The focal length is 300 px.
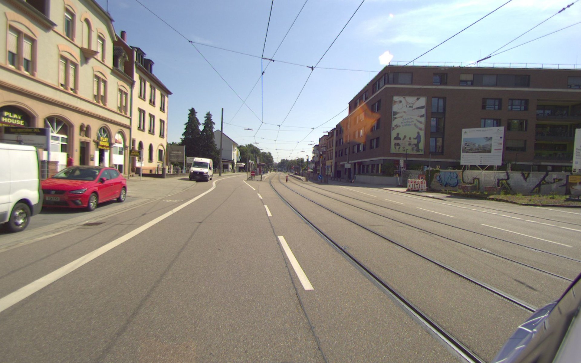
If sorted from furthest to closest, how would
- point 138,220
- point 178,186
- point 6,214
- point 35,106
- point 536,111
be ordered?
point 536,111, point 178,186, point 35,106, point 138,220, point 6,214

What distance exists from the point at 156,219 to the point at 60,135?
1672cm

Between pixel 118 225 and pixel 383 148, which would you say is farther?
pixel 383 148

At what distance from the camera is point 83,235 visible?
21.3 ft

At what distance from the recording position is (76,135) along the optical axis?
70.5 feet

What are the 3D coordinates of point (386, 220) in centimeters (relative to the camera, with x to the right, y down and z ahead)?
(311, 127, 938)

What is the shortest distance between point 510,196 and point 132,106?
33.4 metres

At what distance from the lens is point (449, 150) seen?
44.7 m

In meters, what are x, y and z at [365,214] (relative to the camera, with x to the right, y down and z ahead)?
(2.74, 1.23, 10.38)

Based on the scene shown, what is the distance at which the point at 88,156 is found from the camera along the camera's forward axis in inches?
912

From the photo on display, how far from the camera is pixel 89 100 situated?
2278 cm

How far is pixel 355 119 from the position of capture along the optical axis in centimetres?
6430

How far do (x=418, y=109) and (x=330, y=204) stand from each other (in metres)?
37.7

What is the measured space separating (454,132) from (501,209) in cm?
3299

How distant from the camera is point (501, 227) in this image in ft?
29.8

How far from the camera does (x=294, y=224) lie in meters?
7.97

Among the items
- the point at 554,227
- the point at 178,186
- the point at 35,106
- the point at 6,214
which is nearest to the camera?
the point at 6,214

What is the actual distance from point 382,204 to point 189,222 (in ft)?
31.1

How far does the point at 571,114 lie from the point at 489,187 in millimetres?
32837

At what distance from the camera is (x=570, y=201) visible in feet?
56.0

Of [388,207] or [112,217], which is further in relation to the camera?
[388,207]

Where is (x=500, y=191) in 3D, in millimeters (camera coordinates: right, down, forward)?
(16727, 987, 23538)

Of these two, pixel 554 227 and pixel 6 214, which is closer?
pixel 6 214
